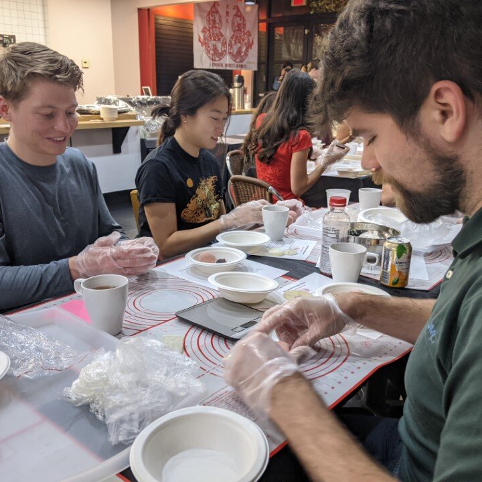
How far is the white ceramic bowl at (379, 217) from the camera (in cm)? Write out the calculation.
Endpoints: (358, 214), (407, 219)
Real span ≈ 24.4 cm
Span in the image = √((407 − 358)² + (219 − 214)²) = 49 px
Focal length ≈ 460 px
Distance from the camera = focal length × real span / span in the image = 460 × 24.4 / 49 = 229.1 cm
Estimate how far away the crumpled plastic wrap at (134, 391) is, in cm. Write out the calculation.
Endpoints: (93, 414), (189, 357)
Real span ≈ 21.0 cm
Span in the image = √((189 − 93)² + (414 − 357)²) = 112 px
Distance from the camera = focal length × real span / span in the image = 460 × 21.0 / 112 = 86.2 cm
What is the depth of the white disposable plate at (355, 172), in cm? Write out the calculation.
Endpoints: (337, 172), (370, 172)
Real span ≈ 26.0 cm
Span in the image = 370 − 337 = 33 px
Distance from the camera = focal length × real span / span in the image = 460 × 26.0 / 33 = 362.4 cm
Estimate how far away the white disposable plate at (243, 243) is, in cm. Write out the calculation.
Endpoints: (216, 238), (270, 242)
Real span ≈ 22.1 cm
Span in the image = √((270 − 216)² + (242 − 238)²) = 54 px
Distance from the camera = focal length × real span / span in the image = 460 × 22.1 / 54 = 188.3 cm
